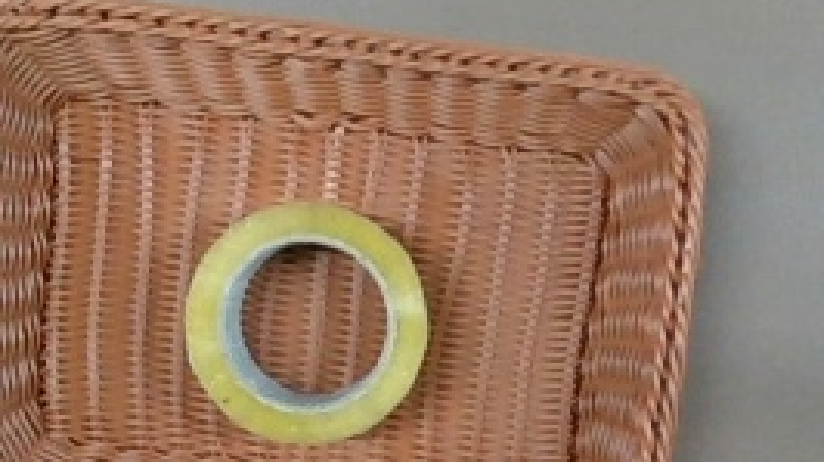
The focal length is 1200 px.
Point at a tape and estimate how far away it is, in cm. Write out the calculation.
Position in the image: (280, 413)
Opposite edges: (187, 324), (429, 324)
Size in pixels = 429 - 187 = 242 px
Real size: about 11.2 cm
Depth = focal length * real size / size in pixels = 1200 * 11.2 / 242 = 55.5 cm
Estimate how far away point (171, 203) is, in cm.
59.8
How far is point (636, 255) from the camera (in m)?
0.57
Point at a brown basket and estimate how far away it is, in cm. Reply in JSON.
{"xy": [113, 128], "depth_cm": 59.3}
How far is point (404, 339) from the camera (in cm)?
55.6
